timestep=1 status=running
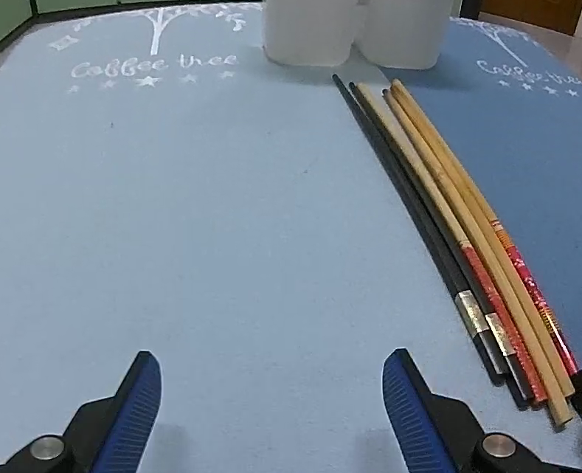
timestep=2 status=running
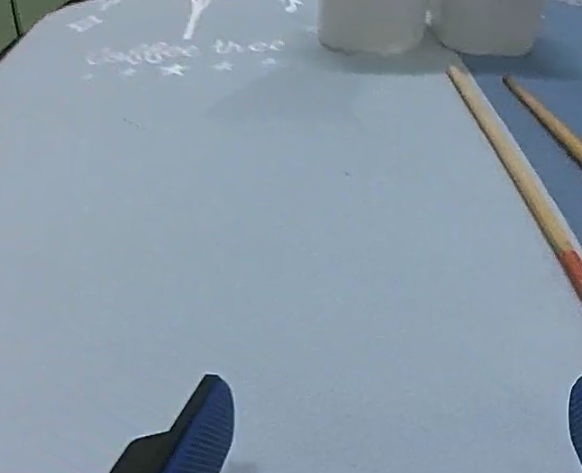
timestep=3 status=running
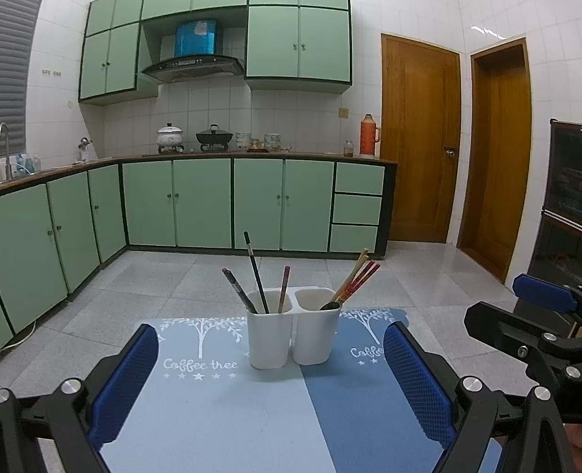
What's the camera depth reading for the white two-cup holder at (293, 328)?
18 inches.
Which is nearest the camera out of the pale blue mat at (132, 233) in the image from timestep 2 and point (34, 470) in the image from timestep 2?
Point (34, 470) in the image from timestep 2.
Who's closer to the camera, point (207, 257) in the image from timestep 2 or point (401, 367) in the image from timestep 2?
Point (401, 367) in the image from timestep 2.
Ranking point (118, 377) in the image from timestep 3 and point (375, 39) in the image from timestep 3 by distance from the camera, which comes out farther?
Point (375, 39) in the image from timestep 3.
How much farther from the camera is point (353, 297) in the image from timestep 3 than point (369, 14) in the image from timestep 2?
54 inches.
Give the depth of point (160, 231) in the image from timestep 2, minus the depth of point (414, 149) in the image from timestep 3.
-89 inches.
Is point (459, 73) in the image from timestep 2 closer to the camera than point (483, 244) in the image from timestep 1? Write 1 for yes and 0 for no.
0
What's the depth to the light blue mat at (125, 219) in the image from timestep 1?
8 inches.
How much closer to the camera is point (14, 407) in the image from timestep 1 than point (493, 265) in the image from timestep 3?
79 inches.
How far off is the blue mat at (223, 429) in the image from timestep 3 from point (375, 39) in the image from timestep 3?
114 inches.
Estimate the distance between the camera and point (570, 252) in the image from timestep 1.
8 inches.
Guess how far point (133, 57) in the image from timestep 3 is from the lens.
68 inches.
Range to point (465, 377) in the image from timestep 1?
6 inches.
